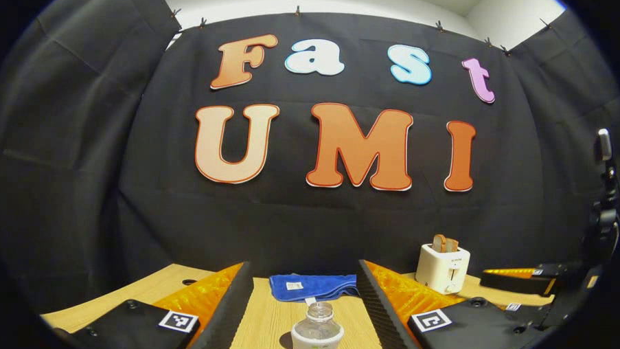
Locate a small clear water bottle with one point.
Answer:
(314, 347)

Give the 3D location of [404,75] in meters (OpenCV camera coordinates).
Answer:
(0.399, -0.462, 0.769)

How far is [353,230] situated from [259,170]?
0.39 m

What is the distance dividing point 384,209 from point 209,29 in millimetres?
1322

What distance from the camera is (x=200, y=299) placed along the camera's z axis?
90mm

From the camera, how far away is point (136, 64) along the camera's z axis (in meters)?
0.68

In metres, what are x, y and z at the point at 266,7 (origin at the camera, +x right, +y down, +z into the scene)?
(-0.262, -1.176, 0.961)

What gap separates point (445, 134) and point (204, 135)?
36.34 inches

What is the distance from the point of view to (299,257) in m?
0.70

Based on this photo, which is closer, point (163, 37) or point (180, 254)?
point (180, 254)

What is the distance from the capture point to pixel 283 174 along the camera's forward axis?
710 mm

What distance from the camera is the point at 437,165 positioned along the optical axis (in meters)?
0.72

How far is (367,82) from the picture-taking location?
2.514ft

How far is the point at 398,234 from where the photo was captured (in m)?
0.71

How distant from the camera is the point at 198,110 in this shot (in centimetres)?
76.7

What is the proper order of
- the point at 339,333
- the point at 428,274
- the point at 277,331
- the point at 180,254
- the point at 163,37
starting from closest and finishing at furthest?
the point at 339,333 → the point at 277,331 → the point at 428,274 → the point at 180,254 → the point at 163,37

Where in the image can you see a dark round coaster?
(284, 341)

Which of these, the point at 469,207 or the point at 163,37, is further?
the point at 163,37

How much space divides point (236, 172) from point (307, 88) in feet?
1.43
